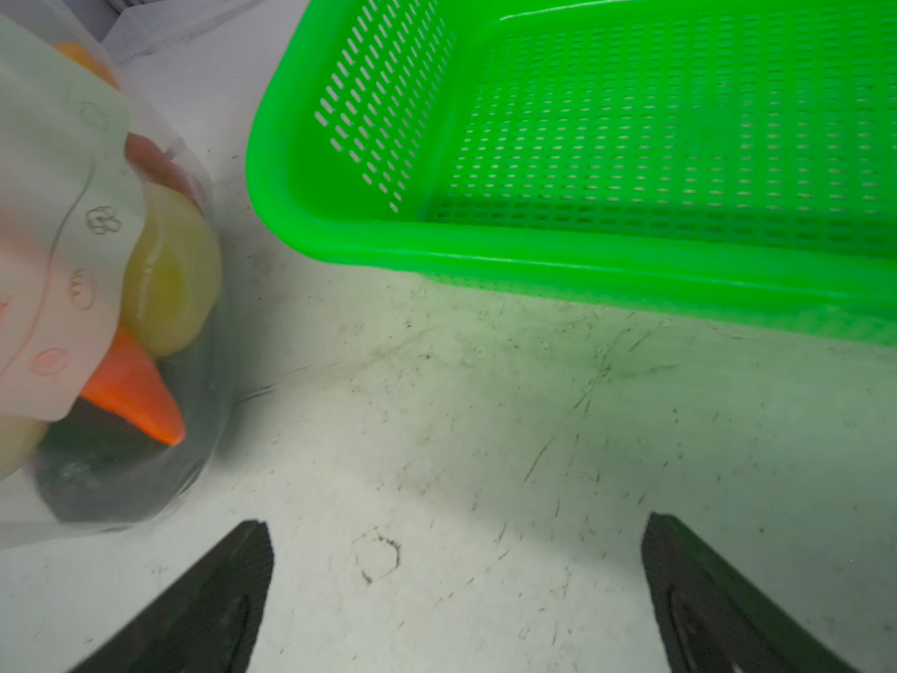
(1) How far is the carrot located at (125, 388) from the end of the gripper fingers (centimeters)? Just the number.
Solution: 14.0
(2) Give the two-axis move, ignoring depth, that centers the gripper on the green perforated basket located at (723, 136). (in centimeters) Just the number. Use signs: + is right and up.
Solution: [14.5, 6.5]
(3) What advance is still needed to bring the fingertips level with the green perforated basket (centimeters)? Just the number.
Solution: 16.5
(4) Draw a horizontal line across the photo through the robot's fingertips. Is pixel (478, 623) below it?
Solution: yes
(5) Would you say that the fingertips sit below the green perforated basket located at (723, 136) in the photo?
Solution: yes
